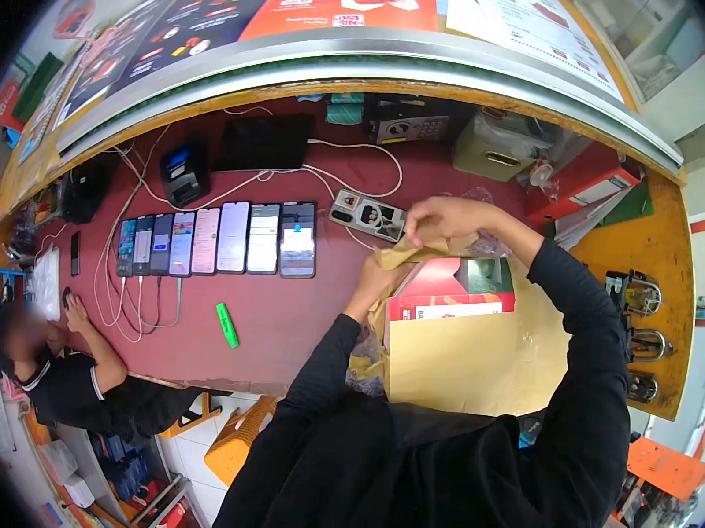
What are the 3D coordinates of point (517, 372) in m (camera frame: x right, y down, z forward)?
(0.271, 0.180, 0.364)

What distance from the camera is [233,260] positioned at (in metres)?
0.578

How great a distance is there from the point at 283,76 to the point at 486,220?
298 mm

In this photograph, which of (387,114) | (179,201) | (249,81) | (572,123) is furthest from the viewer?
(179,201)

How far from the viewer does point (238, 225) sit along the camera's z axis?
1.925 ft

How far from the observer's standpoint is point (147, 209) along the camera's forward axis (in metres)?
0.593

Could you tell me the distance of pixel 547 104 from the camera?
18.6cm

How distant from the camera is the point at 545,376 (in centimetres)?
35.2

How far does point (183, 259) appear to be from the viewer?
0.581m

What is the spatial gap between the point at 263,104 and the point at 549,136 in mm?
696

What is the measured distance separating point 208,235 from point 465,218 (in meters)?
0.559

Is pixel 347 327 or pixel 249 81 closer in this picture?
pixel 249 81

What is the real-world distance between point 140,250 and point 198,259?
0.728 ft

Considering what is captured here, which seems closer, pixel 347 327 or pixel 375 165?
pixel 347 327

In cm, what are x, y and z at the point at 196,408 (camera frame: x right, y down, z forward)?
(-81.5, 72.7, 107.7)

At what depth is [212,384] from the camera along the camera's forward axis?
0.553 metres

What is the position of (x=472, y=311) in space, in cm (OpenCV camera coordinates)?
(18.1, 7.1, 37.8)

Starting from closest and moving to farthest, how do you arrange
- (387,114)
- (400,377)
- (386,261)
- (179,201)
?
(400,377), (386,261), (387,114), (179,201)

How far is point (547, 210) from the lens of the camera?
0.536 meters

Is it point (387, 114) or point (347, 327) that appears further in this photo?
point (387, 114)

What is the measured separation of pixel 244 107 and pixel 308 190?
294 millimetres

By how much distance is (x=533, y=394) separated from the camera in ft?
1.156

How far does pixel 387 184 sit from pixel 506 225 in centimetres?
36.6
